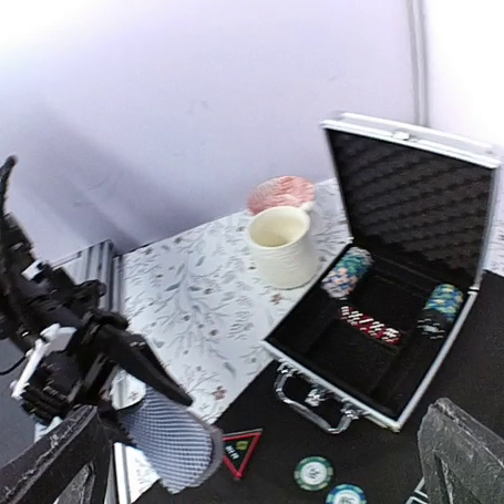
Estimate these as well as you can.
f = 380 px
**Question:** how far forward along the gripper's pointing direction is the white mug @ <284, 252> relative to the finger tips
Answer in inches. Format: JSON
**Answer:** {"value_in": 15.3}

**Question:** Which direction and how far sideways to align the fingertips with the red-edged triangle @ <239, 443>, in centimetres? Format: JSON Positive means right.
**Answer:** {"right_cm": -2.4}

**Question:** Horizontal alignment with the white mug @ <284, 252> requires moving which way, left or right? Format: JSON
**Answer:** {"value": "right"}

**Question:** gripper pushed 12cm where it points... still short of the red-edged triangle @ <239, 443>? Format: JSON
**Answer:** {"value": true}

